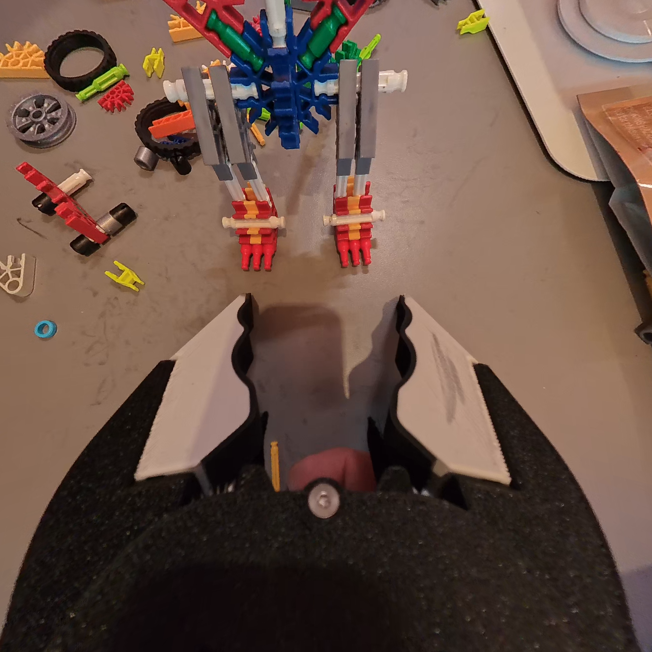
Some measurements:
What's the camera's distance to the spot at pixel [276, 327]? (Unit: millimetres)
Approx. 151 mm.
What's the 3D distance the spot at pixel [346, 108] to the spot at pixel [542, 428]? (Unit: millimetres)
Approx. 169 mm.
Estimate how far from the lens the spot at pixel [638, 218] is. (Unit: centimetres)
Approx. 15.0 cm.
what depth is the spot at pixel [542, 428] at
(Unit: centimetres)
Approx. 13.7 cm.
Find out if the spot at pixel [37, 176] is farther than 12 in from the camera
No.
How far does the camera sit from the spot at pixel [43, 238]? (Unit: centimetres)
Approx. 16.4 cm.
